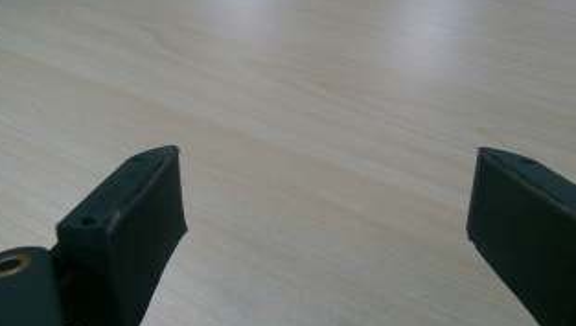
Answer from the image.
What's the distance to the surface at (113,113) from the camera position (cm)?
It's 20.6 centimeters away.
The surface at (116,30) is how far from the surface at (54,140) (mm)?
I'd say 121 millimeters.
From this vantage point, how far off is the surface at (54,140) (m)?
The depth is 0.188 meters.
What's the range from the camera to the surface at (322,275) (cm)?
Around 14.2 centimeters.
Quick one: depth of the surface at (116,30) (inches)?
It's roughly 10.8 inches from the lens.
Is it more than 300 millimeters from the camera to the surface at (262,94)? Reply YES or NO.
NO
